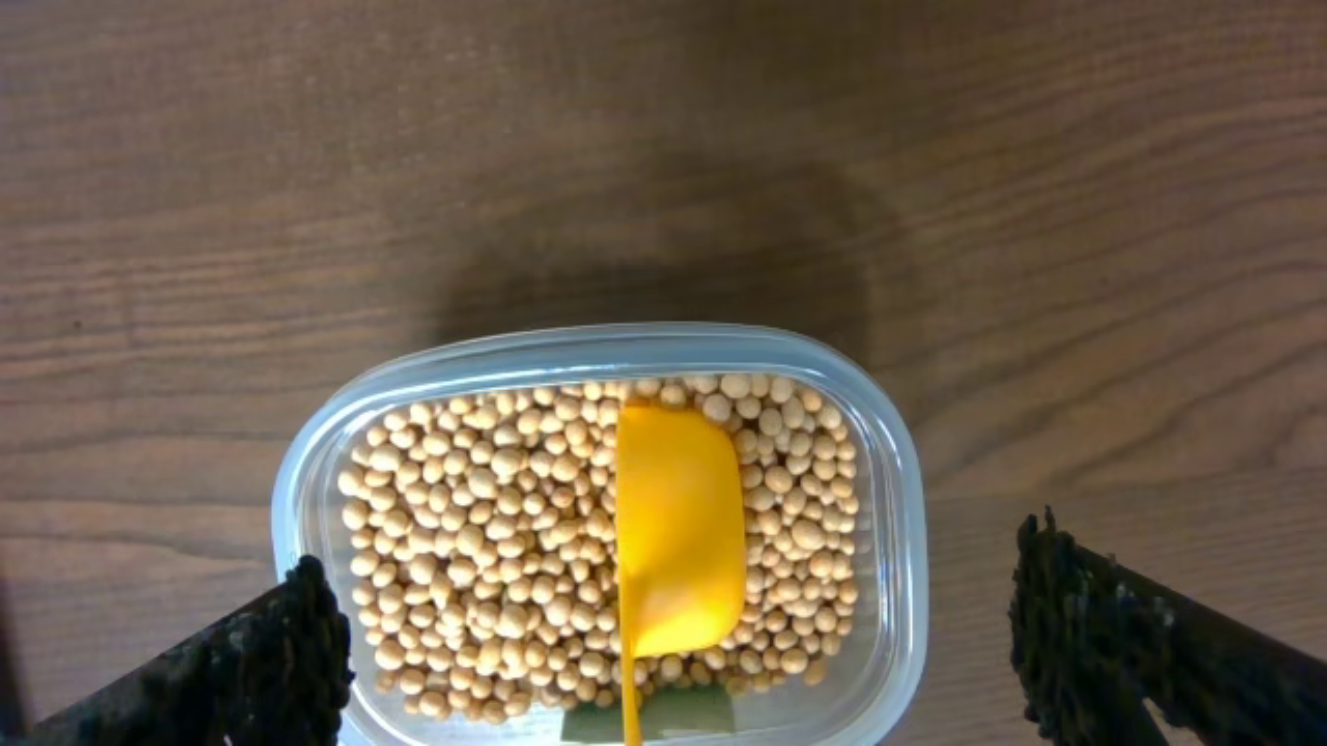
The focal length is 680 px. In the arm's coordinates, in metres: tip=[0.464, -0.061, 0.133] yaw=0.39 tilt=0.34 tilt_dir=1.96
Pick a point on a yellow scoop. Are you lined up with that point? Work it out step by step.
Yellow scoop: at (679, 483)
Spot straight below the gripper: (658, 488)
Error right in the picture ≈ 0.004 m
Error up in the picture ≈ 0.000 m
Picture right, in the arm's axes = (cos(yaw), sin(yaw)) = (cos(0.39), sin(0.39)) = (0.925, 0.380)
Picture up, in the arm's axes = (-sin(yaw), cos(yaw)) = (-0.380, 0.925)
Move = error right · picture right + error up · picture up = 0.004 · (0.925, 0.380) + 0.000 · (-0.380, 0.925) = (0.004, 0.002) m
Goal = tip + move = (0.464, -0.061) + (0.004, 0.002) = (0.468, -0.059) m
Length of the move = √(0.004² + 0.002²) = 0.004 m
Lined up (within 0.02 m)? 0.004 < 0.02, so yes
